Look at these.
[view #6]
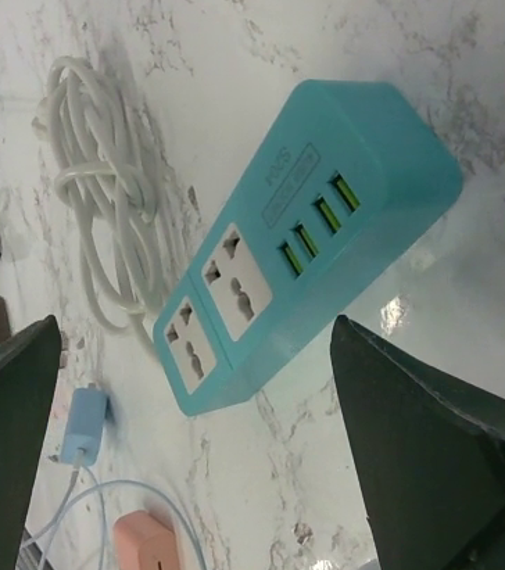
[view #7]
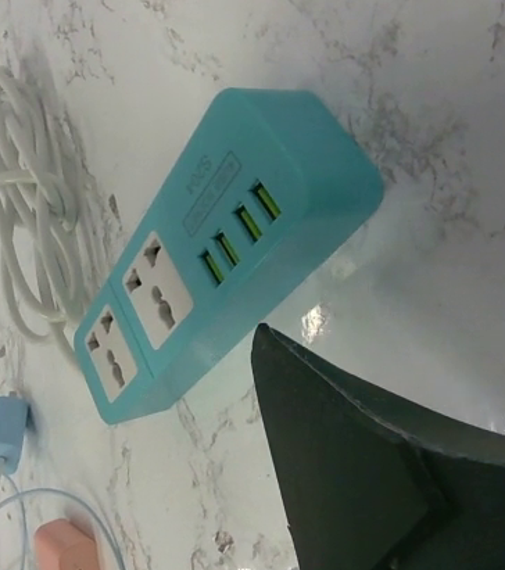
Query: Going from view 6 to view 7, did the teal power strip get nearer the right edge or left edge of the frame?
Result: Left edge.
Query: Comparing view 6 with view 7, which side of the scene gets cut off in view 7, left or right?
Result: Left.
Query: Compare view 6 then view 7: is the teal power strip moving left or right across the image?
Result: Left.
